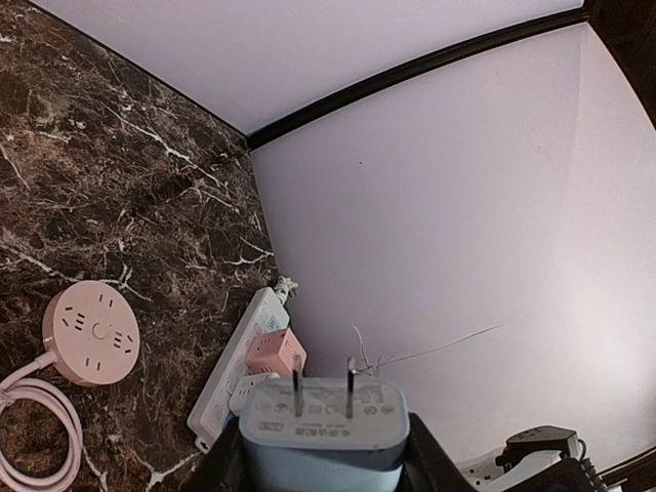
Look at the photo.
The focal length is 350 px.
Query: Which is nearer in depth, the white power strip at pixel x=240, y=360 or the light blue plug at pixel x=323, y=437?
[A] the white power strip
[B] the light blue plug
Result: B
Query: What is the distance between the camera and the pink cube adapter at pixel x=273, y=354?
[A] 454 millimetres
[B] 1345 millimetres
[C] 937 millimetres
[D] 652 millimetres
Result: A
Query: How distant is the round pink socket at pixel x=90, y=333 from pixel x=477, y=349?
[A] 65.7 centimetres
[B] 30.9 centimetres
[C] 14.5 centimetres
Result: A
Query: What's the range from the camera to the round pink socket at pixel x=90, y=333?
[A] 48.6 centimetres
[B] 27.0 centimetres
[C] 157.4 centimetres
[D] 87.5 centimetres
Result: B
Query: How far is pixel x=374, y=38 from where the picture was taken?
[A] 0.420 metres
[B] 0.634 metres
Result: B
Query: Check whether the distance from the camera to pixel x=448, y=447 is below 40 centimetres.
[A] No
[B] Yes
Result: A
